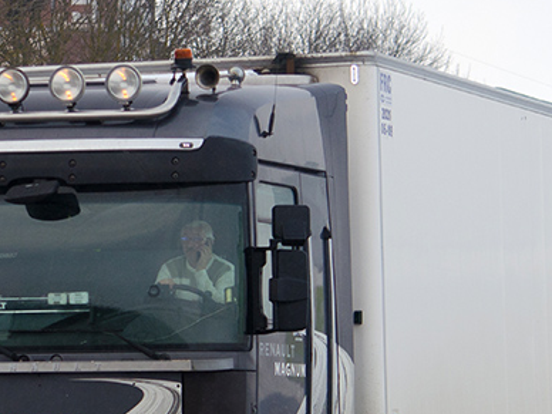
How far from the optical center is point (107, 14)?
170ft

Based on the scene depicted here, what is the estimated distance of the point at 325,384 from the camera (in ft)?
39.3

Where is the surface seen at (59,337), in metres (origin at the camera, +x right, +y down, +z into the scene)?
(-1.08, 0.65, 10.89)

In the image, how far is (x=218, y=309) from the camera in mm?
10969

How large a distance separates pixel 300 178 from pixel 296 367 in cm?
105

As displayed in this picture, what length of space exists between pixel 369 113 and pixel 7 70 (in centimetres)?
241

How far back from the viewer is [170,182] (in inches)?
434

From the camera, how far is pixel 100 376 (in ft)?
35.5

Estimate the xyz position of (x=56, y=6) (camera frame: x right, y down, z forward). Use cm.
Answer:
(-525, -479, 5251)

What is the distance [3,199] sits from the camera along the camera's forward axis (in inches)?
437

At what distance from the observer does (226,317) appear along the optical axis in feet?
36.0

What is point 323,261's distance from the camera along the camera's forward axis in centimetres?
1208

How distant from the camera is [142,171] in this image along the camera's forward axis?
1102cm

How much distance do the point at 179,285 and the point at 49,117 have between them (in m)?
1.12

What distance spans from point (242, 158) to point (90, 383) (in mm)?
1376

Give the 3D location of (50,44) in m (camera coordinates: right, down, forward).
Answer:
(-5.07, -3.64, 49.40)

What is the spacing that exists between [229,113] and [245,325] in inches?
44.3

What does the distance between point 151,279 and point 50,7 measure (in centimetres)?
4214
